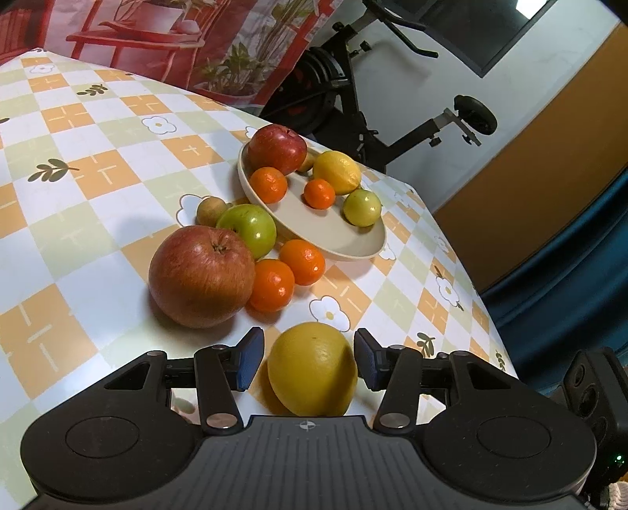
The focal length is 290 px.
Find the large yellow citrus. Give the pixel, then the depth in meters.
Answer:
[312, 369], 0.138 meters

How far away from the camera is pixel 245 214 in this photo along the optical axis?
203mm

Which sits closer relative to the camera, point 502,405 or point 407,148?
point 502,405

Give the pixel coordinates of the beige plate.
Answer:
[353,247]

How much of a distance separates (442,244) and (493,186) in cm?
42.1

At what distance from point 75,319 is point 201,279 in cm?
8.6

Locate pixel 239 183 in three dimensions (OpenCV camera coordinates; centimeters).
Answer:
(-7.1, -8.5, 28.9)

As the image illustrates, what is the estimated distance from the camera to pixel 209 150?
0.29 meters

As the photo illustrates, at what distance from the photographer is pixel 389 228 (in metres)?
0.43

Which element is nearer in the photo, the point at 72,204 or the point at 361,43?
the point at 72,204

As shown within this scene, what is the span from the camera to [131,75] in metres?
0.31

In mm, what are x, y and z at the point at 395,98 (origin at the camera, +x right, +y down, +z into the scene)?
(448, -842, 1250)

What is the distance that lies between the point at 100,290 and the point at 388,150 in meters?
1.21

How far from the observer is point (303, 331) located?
15.3 cm

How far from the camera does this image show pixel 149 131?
0.843ft

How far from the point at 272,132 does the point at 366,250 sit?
0.16 metres

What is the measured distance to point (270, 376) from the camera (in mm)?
150

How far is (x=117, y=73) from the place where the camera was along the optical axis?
29.0cm

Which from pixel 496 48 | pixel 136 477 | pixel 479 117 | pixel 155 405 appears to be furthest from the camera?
pixel 496 48
